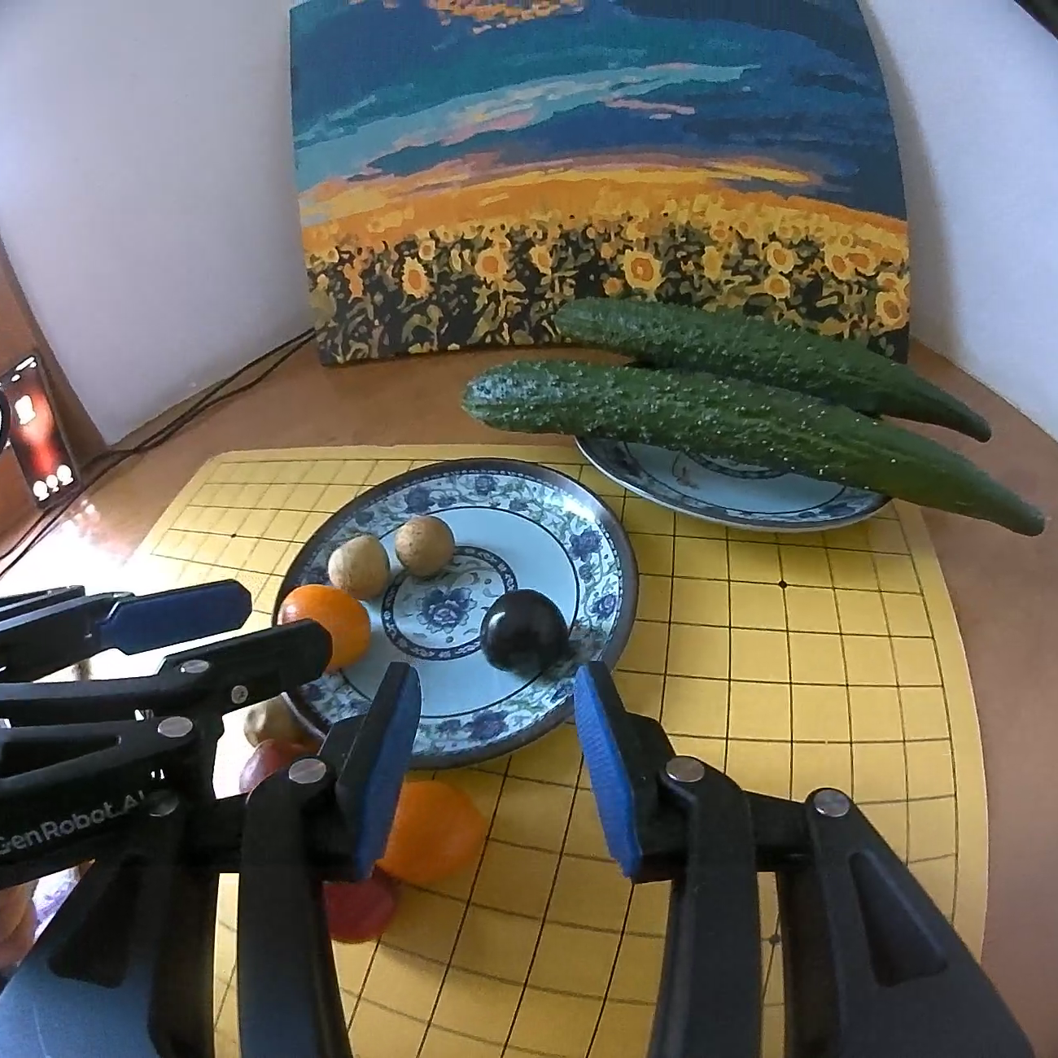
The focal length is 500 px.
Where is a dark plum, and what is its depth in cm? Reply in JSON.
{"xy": [526, 629], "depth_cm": 16.0}
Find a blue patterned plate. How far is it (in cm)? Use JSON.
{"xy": [605, 538], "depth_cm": 20.0}
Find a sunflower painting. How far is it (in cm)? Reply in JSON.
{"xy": [605, 188], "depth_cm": 28.3}
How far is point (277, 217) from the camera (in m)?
0.384
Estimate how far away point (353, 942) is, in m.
0.104
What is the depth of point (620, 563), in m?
0.187
